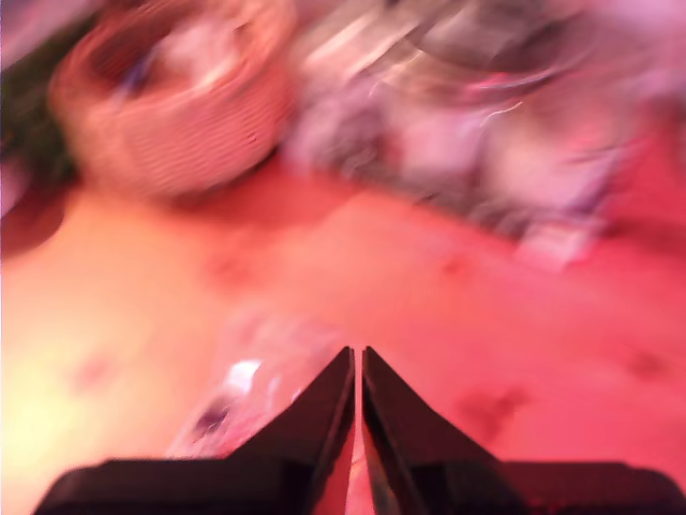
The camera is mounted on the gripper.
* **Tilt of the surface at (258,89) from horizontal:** 87 degrees
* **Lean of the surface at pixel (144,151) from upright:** 2 degrees
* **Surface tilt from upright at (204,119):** 4 degrees
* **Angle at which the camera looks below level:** 53 degrees
